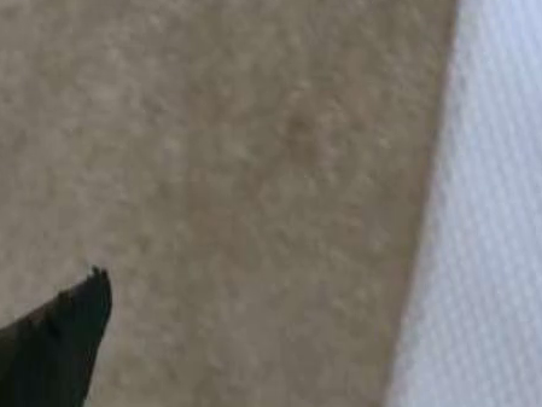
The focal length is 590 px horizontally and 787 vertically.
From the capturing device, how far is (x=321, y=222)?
22.9 centimetres

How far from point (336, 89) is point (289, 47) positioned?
2.3 cm

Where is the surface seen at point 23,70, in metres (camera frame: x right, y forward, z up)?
(-0.112, 0.280, 0.044)

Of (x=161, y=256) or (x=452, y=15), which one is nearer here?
(x=452, y=15)

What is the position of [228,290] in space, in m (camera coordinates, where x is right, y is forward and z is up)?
(-0.017, 0.240, -0.027)

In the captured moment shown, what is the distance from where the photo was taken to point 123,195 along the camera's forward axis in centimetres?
26.0

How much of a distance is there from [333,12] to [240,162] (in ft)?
0.19

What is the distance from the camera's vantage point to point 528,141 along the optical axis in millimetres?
193

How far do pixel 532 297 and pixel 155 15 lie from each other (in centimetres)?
17.3

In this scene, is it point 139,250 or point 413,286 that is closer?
point 413,286

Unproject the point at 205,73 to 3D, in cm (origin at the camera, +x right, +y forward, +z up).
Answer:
(-2.6, 25.0, 3.9)

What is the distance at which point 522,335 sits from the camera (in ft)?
0.62

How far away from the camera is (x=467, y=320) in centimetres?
20.0

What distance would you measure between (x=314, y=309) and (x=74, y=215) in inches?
4.50

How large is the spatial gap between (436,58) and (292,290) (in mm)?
84

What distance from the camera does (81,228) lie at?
26.5cm

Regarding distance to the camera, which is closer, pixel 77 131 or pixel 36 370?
pixel 36 370

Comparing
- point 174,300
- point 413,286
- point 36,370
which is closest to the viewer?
point 36,370

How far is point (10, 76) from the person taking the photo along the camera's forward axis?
0.925 feet

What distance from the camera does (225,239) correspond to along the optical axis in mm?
242

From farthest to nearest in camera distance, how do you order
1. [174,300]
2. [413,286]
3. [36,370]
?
[174,300] → [413,286] → [36,370]

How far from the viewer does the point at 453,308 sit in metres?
0.20

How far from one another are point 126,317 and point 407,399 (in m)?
0.12
